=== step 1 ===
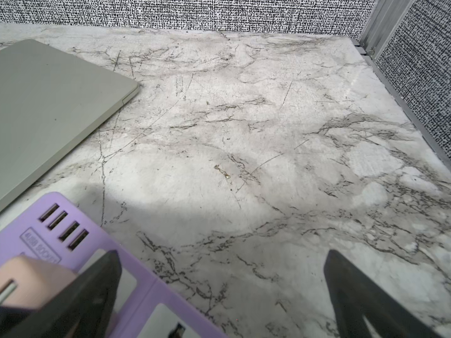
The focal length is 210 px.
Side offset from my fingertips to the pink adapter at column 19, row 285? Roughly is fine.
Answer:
With respect to the gripper tips, the lateral displacement of the pink adapter at column 19, row 285 is 79 mm to the left.
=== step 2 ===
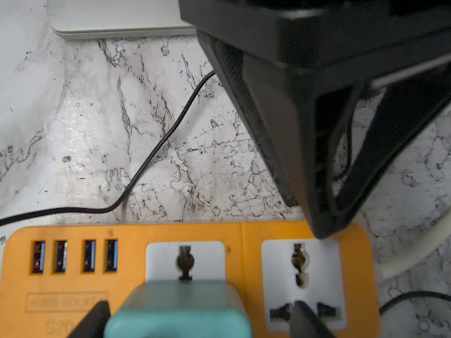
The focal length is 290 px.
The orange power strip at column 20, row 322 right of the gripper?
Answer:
no
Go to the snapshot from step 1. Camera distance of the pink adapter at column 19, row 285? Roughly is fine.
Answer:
The z-distance from the camera to the pink adapter at column 19, row 285 is 80 mm.
